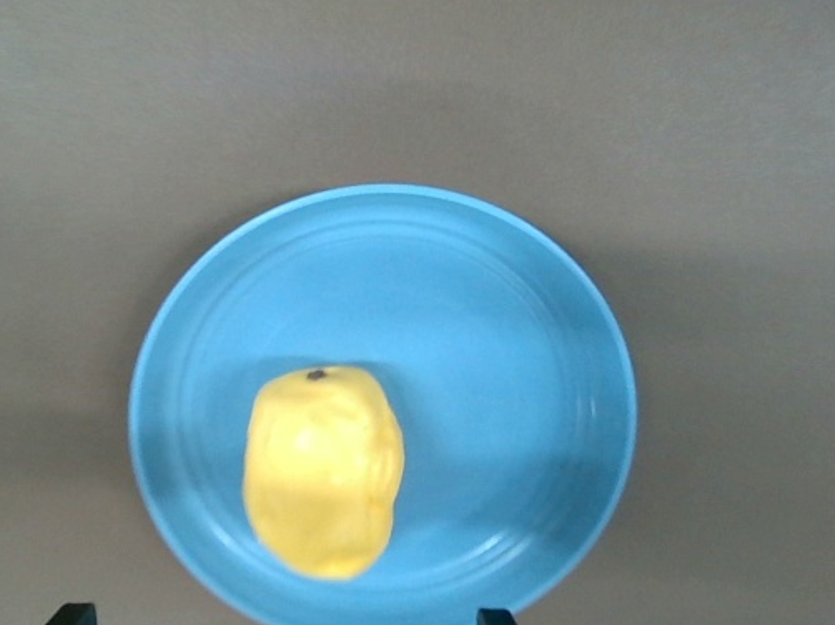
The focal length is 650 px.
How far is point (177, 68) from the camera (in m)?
0.233
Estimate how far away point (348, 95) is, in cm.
23.5
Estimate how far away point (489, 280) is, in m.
0.246
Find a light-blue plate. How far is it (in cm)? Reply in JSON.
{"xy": [491, 343], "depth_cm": 25.6}
